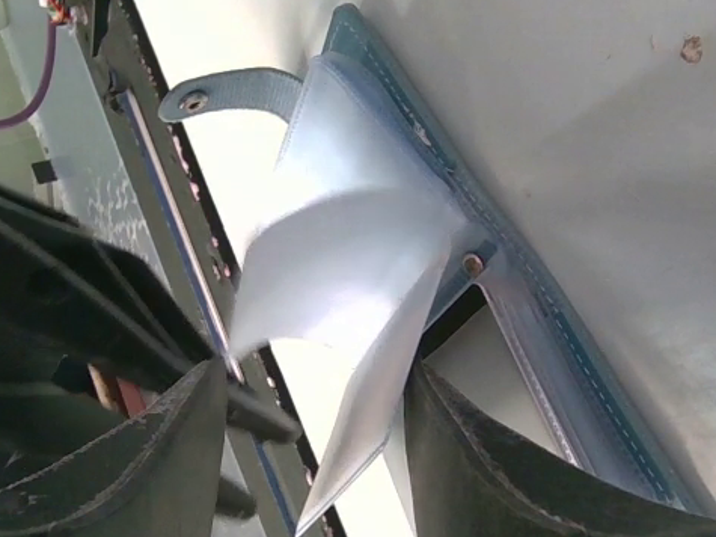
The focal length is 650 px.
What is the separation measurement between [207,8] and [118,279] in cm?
15.1

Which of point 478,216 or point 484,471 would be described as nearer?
point 484,471

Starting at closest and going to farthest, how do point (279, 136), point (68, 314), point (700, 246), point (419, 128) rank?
point (700, 246)
point (68, 314)
point (419, 128)
point (279, 136)

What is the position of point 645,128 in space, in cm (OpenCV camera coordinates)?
(5.2, -2.5, 12.1)

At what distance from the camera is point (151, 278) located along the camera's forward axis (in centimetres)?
19.8

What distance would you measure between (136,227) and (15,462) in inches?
14.42

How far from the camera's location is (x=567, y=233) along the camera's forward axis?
0.143 metres

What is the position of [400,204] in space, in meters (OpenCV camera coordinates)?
(0.010, -0.016, 0.165)

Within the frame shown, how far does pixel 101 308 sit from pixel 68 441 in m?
0.038

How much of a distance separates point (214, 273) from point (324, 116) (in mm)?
204

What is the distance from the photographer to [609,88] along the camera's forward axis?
0.410 ft

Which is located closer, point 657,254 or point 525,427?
point 657,254

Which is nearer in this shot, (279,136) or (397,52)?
(397,52)

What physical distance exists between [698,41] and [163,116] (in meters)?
0.162

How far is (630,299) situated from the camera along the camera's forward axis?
0.439 ft

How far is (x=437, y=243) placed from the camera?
0.163 metres

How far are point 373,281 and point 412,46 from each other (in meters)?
0.061

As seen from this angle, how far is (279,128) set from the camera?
24.6 cm

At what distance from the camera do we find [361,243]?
0.544 ft

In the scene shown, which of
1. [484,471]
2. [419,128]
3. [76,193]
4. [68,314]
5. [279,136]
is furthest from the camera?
[76,193]

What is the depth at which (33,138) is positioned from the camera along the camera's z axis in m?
0.886

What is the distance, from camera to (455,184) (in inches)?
6.37

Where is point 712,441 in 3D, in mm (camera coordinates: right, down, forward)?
(68, 33, 127)
